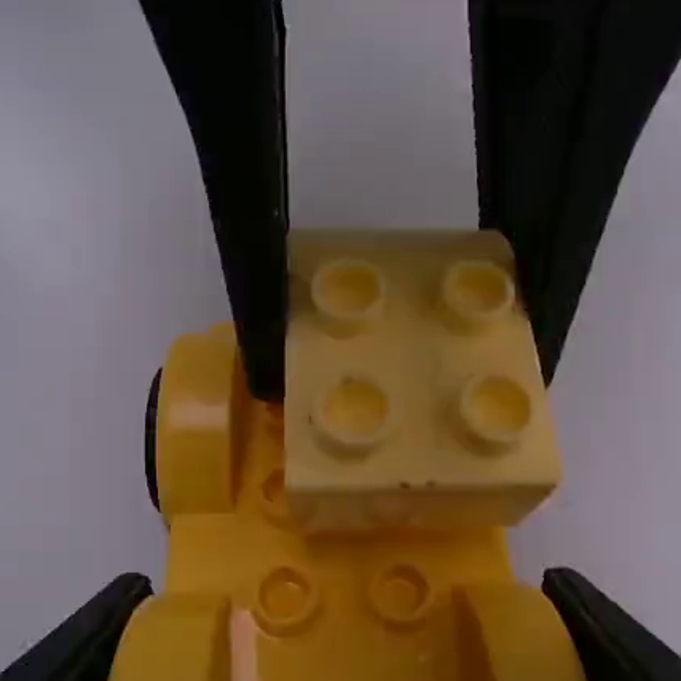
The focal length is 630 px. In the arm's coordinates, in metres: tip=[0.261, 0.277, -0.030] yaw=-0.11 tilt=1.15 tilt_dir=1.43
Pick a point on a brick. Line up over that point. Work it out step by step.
Brick: pixel (421, 372)
Where the gripper would land: (355, 608)
Offset right in the image ≈ 0.006 m
Offset up in the image ≈ 0.015 m
Image right, in the arm's axes = (cos(yaw), sin(yaw)) = (cos(-0.11), sin(-0.11)) = (0.994, -0.110)
Image up, in the arm's axes = (-sin(yaw), cos(yaw)) = (0.110, 0.994)
Move = offset right · image right + offset up · image up = 0.006 · (0.994, -0.110) + 0.015 · (0.110, 0.994) = (0.008, 0.014) m
Target = tip + move = (0.261, 0.277) + (0.008, 0.014) = (0.269, 0.291) m
Distance to move = √(0.008² + 0.014²) = 0.016 m
Lined up before moving (within 0.02 m)? 0.016 < 0.02, so yes
